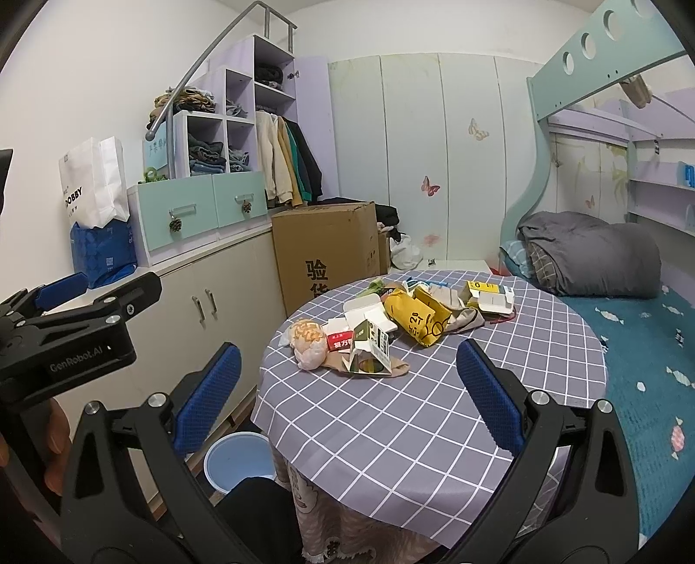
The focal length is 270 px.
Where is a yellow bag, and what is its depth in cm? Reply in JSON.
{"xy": [421, 314], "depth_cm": 35.9}
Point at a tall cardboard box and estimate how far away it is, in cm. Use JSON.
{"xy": [326, 247], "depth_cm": 120.5}
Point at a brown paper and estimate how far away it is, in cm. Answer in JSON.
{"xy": [334, 361], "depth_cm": 34.0}
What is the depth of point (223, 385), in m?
0.09
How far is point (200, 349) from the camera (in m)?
0.85
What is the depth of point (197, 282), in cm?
85.9
